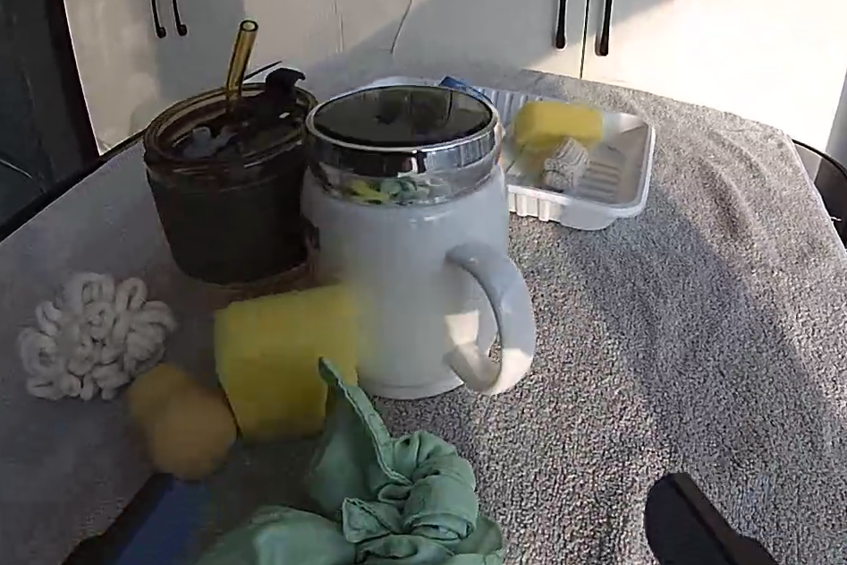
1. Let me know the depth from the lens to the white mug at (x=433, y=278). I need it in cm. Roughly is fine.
The camera is 21cm from the white mug at (x=433, y=278).
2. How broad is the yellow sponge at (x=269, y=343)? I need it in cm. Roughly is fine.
It measures about 5cm.
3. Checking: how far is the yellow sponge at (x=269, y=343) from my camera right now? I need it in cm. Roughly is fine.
It's roughly 19cm from the lens.
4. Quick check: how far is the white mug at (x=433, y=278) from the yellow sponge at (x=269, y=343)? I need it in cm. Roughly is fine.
Close to 7cm.
